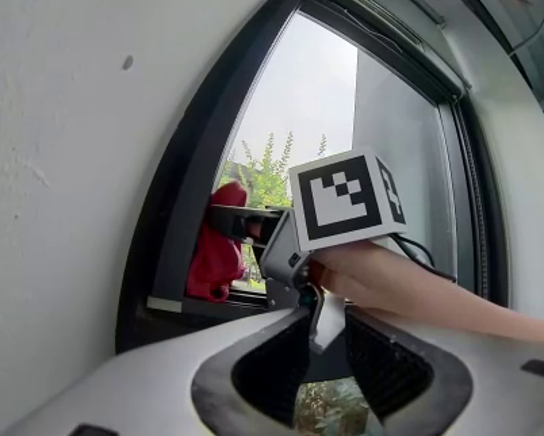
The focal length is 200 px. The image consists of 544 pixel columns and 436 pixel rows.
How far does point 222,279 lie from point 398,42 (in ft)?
2.471

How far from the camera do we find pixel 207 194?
0.693ft

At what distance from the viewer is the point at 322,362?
21.6cm

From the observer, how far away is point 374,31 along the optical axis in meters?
0.406

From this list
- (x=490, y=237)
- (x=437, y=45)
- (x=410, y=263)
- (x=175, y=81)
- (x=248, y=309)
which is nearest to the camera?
(x=410, y=263)

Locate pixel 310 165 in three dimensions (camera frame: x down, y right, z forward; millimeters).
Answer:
(-38, 27, 144)

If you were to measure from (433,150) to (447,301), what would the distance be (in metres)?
0.733

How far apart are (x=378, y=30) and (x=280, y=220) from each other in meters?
0.669

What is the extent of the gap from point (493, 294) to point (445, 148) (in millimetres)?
507

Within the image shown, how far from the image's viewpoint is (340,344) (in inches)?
8.87

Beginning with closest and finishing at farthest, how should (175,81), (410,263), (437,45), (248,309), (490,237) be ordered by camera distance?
1. (410,263)
2. (175,81)
3. (248,309)
4. (490,237)
5. (437,45)

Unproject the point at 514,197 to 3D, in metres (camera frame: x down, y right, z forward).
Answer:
(-0.051, 0.675, 0.320)

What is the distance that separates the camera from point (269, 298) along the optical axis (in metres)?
0.184

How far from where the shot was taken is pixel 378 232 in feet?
0.377

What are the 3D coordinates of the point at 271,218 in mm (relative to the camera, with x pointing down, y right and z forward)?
(1, -1, 169)

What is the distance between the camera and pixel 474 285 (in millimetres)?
361

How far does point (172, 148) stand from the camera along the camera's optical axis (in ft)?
0.599

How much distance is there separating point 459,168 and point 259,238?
677 millimetres

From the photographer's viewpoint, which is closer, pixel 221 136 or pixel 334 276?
pixel 334 276

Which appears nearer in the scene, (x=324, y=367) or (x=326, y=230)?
(x=326, y=230)

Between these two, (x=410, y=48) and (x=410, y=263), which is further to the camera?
(x=410, y=48)

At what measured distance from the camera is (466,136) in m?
0.448

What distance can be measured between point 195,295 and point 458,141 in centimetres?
81.0
